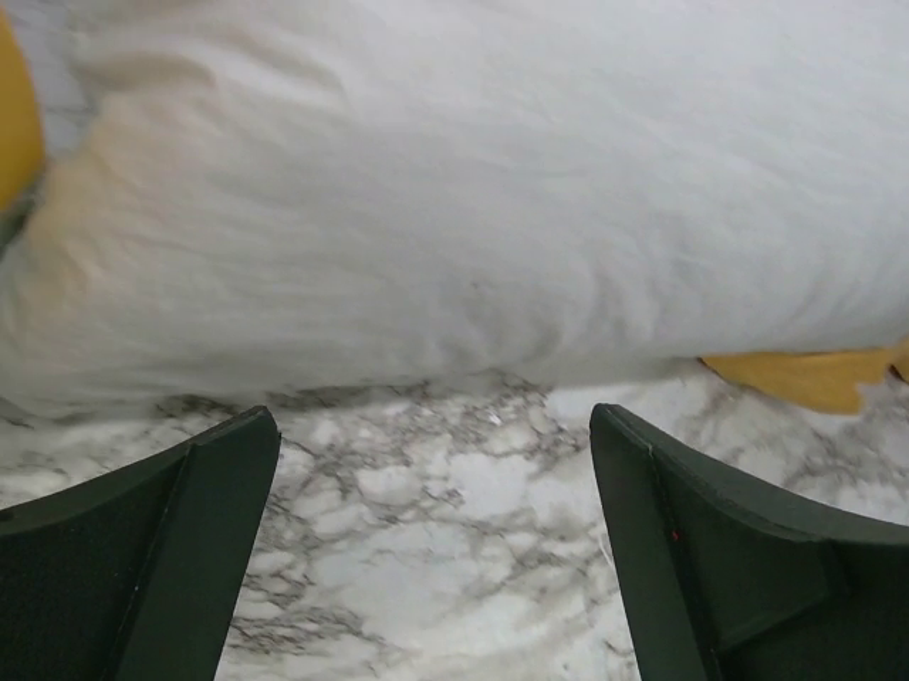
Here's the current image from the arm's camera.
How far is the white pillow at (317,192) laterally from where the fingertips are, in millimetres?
Left: 31mm.
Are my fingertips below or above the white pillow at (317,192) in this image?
Below.
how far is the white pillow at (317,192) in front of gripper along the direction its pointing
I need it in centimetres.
5.0cm.
